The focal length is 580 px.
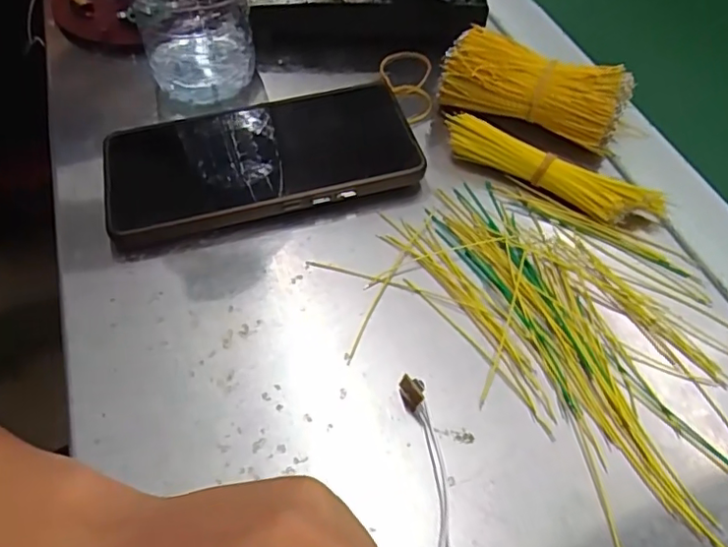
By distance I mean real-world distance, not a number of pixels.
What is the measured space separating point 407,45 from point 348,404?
246 millimetres

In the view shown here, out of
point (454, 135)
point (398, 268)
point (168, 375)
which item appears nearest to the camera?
point (168, 375)

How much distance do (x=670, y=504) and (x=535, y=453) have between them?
0.168 feet

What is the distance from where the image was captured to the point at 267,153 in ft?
1.504

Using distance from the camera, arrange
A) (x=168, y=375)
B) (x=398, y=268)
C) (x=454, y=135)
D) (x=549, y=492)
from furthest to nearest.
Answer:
1. (x=454, y=135)
2. (x=398, y=268)
3. (x=168, y=375)
4. (x=549, y=492)

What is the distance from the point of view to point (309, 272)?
0.280 metres

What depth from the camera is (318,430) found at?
235mm

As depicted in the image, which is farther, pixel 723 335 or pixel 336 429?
pixel 723 335

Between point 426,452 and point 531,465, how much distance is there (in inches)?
1.62

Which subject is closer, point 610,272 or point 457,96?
point 610,272

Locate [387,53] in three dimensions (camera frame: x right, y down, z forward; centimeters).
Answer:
(1.5, -14.2, 37.6)

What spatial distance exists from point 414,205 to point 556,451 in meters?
0.139

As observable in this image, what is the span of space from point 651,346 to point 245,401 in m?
0.179

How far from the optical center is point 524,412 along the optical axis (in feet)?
0.791

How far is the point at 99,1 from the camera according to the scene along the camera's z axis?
1.338 ft

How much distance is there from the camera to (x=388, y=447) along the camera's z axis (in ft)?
0.756

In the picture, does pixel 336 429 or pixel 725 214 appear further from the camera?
pixel 725 214

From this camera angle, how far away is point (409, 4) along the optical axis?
362mm

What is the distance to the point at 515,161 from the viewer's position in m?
0.310

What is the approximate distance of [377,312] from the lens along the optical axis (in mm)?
268

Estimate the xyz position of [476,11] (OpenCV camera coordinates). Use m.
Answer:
(0.070, -0.163, 0.363)

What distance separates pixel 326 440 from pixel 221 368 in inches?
2.22

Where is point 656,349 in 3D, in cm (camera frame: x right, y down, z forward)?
(12.9, 3.4, 25.8)
